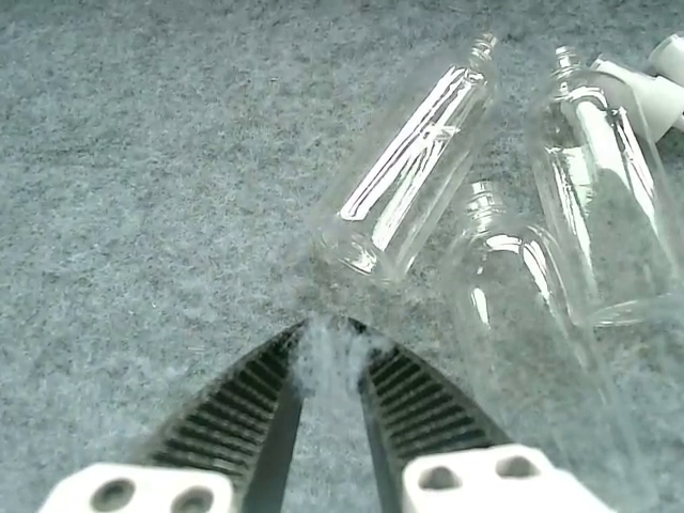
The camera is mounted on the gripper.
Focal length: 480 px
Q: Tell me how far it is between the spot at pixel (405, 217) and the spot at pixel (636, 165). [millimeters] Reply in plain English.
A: approx 85 millimeters
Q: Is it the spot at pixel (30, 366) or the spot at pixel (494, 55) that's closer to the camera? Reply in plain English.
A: It looks like the spot at pixel (30, 366) is nearer.
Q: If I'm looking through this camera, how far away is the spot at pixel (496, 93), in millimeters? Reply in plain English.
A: Roughly 224 millimeters.
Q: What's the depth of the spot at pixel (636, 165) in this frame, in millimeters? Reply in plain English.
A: Approximately 172 millimeters.
